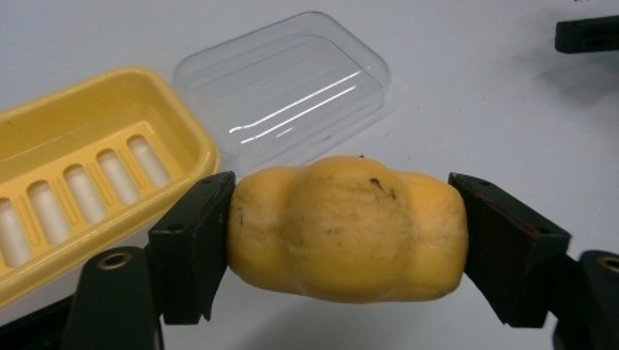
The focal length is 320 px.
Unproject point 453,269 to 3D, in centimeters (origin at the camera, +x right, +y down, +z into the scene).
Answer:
(3.7, 2.4, 8.2)

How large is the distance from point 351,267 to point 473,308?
0.17 m

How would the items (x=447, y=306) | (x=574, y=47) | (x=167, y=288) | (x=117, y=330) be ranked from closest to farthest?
1. (x=117, y=330)
2. (x=167, y=288)
3. (x=447, y=306)
4. (x=574, y=47)

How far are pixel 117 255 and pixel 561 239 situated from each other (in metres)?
0.10

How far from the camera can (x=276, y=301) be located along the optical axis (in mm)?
190

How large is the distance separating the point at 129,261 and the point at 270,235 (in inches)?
1.26

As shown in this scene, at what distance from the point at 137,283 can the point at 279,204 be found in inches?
1.45

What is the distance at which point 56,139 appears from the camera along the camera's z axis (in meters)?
0.22

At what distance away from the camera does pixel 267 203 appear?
0.08m

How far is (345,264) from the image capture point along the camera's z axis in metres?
0.07

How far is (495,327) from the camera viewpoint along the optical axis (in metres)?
0.19

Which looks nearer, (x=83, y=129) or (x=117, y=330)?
(x=117, y=330)

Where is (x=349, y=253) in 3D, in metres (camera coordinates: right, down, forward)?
(0.009, 0.017, 0.071)

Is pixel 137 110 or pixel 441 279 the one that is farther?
pixel 137 110

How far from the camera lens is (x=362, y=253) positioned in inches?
2.80

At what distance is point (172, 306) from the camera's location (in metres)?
0.07

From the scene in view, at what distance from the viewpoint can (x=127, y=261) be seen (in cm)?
6.6

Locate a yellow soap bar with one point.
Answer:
[349,226]
